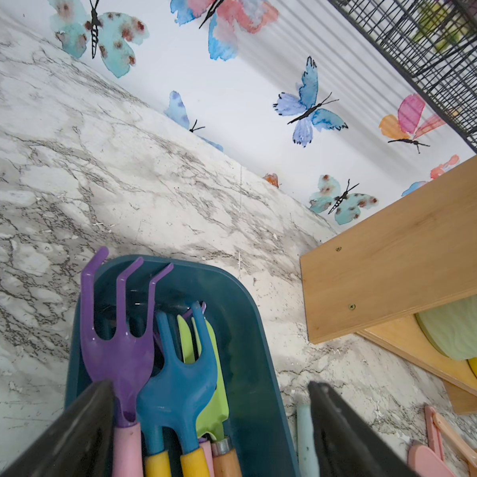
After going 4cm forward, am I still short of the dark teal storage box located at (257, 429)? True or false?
true
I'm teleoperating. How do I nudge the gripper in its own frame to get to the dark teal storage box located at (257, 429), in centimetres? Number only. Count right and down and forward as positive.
(4.2, 15.3, 7.7)
